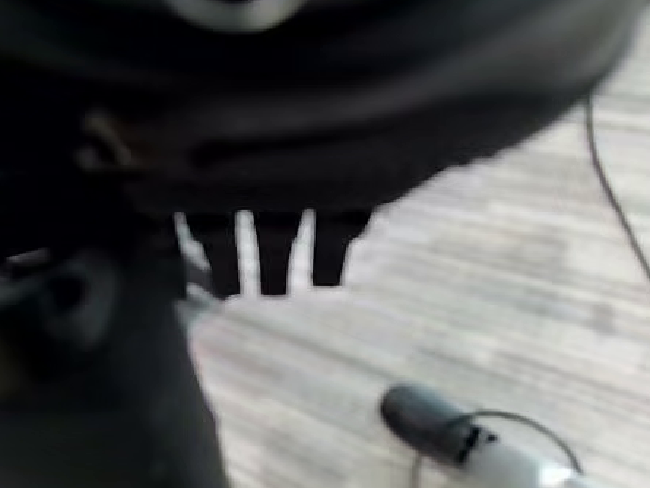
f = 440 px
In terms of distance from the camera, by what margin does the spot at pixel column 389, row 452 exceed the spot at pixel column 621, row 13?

by 0.469 m

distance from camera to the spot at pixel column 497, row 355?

0.549 m, roughly.

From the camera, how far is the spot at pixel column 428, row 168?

0.070 m from the camera.

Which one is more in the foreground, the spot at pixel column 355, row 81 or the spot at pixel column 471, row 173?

The nearer one is the spot at pixel column 355, row 81.

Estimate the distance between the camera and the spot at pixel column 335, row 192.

That's 0.070 m.

